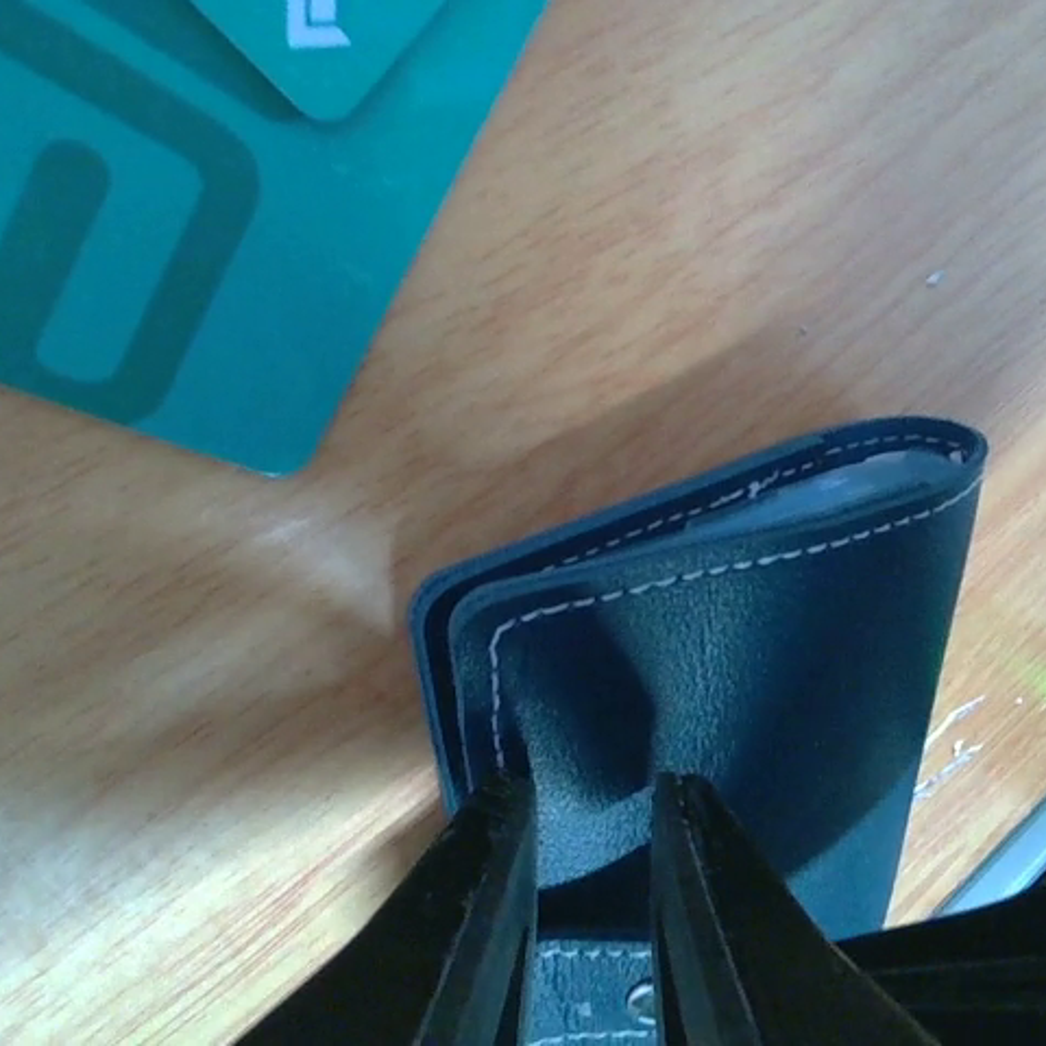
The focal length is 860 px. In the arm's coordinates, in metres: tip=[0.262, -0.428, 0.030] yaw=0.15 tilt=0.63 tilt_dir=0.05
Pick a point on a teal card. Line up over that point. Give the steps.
Teal card: at (171, 201)
Going straight down, the gripper lands at: (576, 799)
Gap right in the picture ≈ -0.026 m
Gap up in the picture ≈ 0.067 m
Picture right, in the arm's axes = (cos(yaw), sin(yaw)) = (cos(0.15), sin(0.15)) = (0.989, 0.149)
Picture up, in the arm's axes = (-sin(yaw), cos(yaw)) = (-0.149, 0.989)
Move = gap right × picture right + gap up × picture up = -0.026 × (0.989, 0.149) + 0.067 × (-0.149, 0.989) = (-0.036, 0.062) m
Target = tip + move = (0.262, -0.428) + (-0.036, 0.062) = (0.226, -0.366) m
Length of the move = √((-0.036)² + 0.062²) = 0.072 m
Lined up before moving (within 0.02 m)? 0.072 ≥ 0.02, so no
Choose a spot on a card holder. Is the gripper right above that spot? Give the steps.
Card holder: at (737, 626)
Going straight down, the gripper lands at: (576, 799)
Gap right in the picture ≈ 0.021 m
Gap up in the picture ≈ 0.017 m
Picture right, in the arm's axes = (cos(yaw), sin(yaw)) = (cos(0.15), sin(0.15)) = (0.989, 0.149)
Picture up, in the arm's axes = (-sin(yaw), cos(yaw)) = (-0.149, 0.989)
Move = gap right × picture right + gap up × picture up = 0.021 × (0.989, 0.149) + 0.017 × (-0.149, 0.989) = (0.018, 0.020) m
Target = tip + move = (0.262, -0.428) + (0.018, 0.020) = (0.280, -0.408) m
Length of the move = √(0.018² + 0.020²) = 0.027 m
Lined up (within 0.02 m)? 0.027 ≥ 0.02, so no
